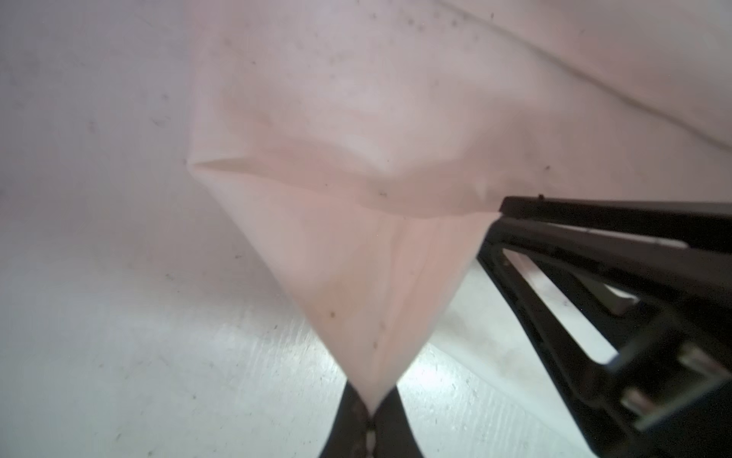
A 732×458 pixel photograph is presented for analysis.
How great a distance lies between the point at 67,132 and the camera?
0.11m

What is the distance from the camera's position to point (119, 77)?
11.5 centimetres

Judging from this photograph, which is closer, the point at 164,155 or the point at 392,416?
the point at 392,416

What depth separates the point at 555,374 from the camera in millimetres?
91

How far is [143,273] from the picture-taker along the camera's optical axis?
120 mm

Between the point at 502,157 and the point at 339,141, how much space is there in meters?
0.09

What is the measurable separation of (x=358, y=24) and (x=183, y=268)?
140mm

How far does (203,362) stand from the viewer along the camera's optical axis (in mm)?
126

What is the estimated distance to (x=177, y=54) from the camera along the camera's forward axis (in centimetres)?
11.7

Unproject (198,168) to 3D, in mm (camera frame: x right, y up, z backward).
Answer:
(-80, 25, -121)

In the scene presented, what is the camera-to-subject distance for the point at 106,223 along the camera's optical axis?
11.7 centimetres

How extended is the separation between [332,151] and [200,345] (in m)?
0.11

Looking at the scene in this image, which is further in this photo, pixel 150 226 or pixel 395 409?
pixel 150 226

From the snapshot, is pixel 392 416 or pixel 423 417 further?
pixel 423 417

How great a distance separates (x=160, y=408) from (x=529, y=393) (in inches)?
7.89

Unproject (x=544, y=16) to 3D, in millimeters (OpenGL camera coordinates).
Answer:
(97, 106, -140)

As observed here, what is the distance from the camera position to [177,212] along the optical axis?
12.1cm

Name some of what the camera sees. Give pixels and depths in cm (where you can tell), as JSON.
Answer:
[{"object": "big white t-shirt", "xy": [357, 278]}, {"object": "table", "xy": [118, 357], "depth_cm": 12.1}]
